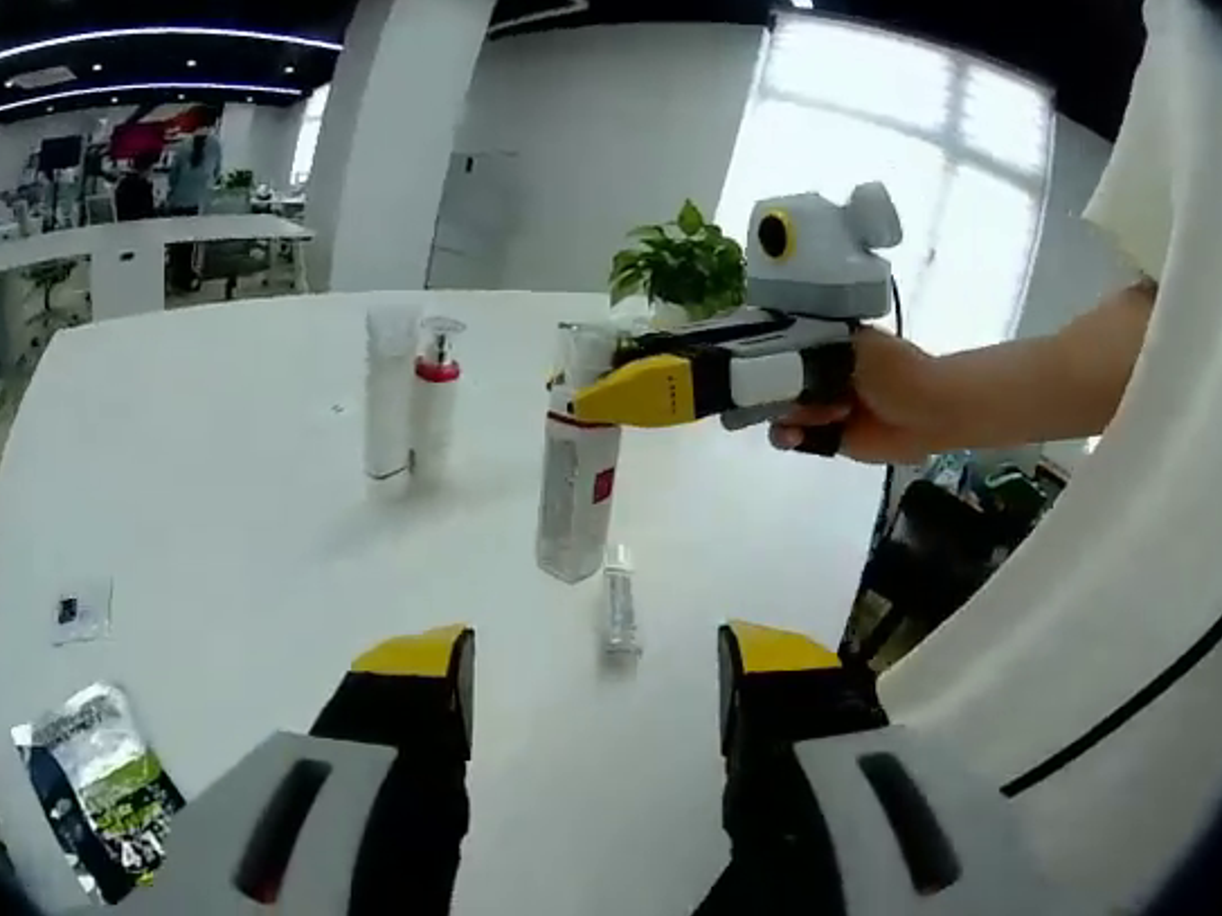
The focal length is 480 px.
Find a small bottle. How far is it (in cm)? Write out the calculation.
Position in the image: (579, 455)
Edge pixels: (546, 451), (617, 456)
Apparent size = √((617 − 546)² + (456 − 451)²) = 71 px
True size ≈ 3.1 cm
Distance from the camera = focal length × true size ÷ apparent size = 480 × 3.1 ÷ 71 = 21.0 cm
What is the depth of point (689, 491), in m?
0.563
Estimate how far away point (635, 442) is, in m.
0.661
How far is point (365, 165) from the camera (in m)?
2.200
